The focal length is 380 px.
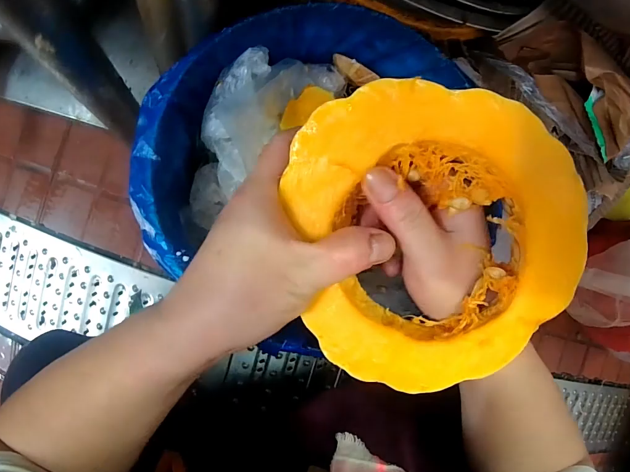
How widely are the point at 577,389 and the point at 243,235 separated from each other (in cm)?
100.5

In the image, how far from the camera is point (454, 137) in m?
0.16

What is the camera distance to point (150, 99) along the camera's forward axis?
26.6 cm

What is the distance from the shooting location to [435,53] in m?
0.31

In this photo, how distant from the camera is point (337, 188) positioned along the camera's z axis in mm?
180

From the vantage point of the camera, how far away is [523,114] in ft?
0.47

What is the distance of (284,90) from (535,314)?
272mm

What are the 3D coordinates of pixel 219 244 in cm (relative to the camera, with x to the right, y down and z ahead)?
(-4.4, 0.4, 17.2)

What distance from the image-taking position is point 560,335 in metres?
0.73

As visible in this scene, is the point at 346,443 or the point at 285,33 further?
the point at 285,33

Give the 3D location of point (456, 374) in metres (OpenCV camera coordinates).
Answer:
(0.072, 0.071, 0.175)

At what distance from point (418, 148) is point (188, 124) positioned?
0.668ft

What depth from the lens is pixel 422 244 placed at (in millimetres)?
175

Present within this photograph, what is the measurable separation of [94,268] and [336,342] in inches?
21.09

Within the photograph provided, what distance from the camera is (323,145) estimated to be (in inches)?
6.91

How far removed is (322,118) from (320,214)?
0.05 m

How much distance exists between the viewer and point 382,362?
18.6 centimetres

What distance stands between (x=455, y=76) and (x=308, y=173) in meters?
0.22

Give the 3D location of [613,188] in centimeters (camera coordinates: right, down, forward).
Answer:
(34.5, -5.6, 34.0)
